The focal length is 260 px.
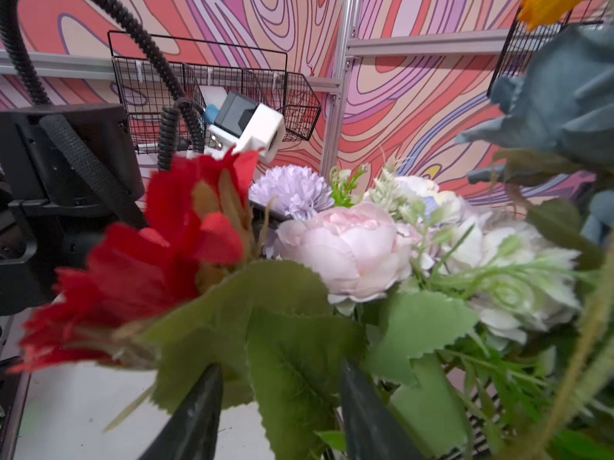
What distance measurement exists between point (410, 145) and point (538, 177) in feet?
1.821

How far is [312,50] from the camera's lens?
25.73 inches

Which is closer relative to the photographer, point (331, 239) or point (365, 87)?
point (331, 239)

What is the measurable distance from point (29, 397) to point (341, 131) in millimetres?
829

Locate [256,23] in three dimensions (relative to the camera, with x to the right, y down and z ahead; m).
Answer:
(-0.113, -0.419, 0.547)

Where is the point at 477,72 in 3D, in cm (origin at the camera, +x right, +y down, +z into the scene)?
(31.1, -27.3, 51.2)

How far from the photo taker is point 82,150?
0.130 m

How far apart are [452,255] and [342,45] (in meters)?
0.730

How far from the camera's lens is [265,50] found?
1.878 feet

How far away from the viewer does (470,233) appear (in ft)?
0.365

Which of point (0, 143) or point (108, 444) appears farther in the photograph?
point (108, 444)

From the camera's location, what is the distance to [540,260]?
98mm

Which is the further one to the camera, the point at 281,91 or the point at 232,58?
the point at 281,91

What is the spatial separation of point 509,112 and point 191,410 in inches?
6.19

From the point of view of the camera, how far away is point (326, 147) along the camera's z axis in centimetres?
80.1

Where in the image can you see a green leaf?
(294,358)

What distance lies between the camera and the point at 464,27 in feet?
1.683

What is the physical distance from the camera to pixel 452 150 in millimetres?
568
